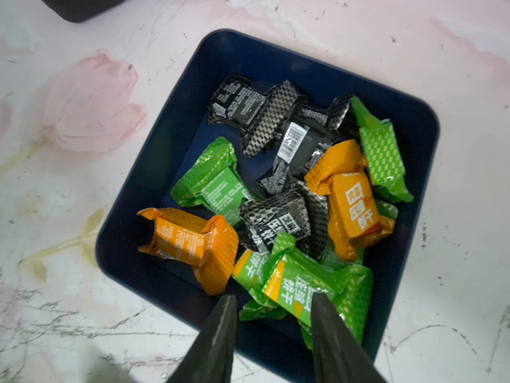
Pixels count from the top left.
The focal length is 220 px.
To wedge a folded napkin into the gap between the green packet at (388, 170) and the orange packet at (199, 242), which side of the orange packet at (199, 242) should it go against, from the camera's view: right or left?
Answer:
right
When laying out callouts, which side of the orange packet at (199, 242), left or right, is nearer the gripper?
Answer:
right
